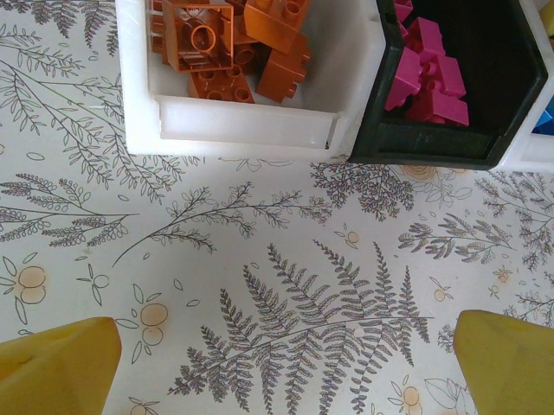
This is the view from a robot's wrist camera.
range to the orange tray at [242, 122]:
6 in
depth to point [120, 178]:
7 in
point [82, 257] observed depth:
6 in
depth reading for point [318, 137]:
7 in
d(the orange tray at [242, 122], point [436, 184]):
7 in
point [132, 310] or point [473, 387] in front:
Point [473, 387]
